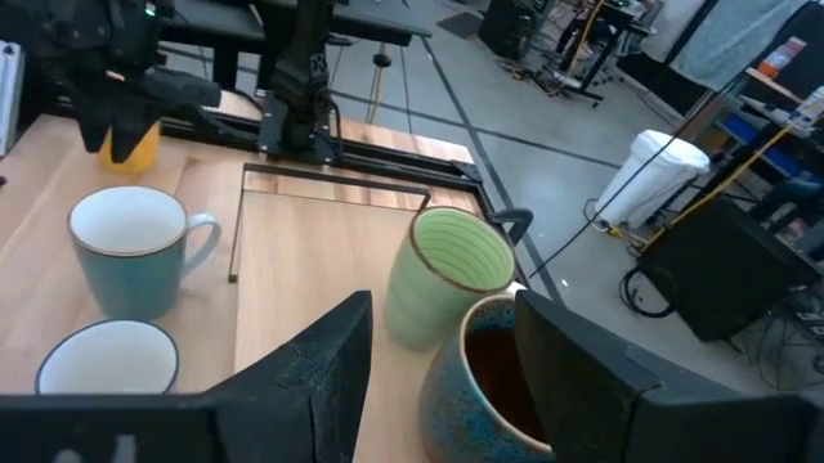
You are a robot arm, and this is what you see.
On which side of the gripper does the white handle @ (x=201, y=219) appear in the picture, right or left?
Left
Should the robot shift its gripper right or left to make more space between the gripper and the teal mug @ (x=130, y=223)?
Right
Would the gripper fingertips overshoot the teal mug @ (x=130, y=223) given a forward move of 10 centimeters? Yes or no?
No
